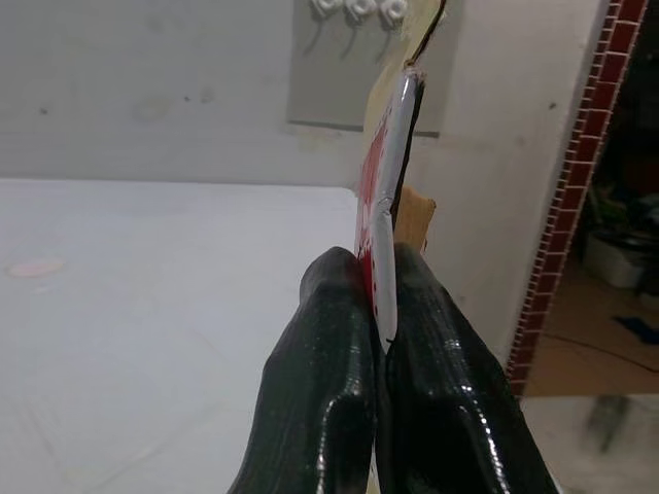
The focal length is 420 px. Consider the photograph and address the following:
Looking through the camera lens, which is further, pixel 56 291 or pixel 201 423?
pixel 56 291

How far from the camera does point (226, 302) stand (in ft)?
1.195

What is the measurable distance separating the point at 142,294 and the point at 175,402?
15.0 cm

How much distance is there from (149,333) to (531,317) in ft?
2.867

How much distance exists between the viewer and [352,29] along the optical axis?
0.709 m

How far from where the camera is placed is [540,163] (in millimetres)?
851

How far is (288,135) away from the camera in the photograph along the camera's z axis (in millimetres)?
792

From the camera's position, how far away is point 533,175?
2.811 ft

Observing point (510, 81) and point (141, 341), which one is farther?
point (510, 81)

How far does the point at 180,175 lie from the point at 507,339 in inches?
32.41

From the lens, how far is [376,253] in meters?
0.068

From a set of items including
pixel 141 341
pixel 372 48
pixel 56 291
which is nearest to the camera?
pixel 141 341

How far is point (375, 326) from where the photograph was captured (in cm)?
6.6

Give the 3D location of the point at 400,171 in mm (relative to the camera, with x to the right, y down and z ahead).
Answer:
(12, -12, 68)

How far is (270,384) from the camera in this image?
6.0cm

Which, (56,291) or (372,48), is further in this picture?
(372,48)

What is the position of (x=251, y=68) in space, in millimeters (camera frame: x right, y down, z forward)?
(-139, -315, 750)

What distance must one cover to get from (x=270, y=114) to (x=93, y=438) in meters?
0.659

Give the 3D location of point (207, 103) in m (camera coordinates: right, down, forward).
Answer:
(-0.229, -0.264, 0.786)

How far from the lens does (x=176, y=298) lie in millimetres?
362

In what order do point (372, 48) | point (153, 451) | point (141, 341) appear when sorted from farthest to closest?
point (372, 48) → point (141, 341) → point (153, 451)

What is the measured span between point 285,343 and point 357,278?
1.8 cm

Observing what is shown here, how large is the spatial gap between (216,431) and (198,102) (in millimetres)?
697
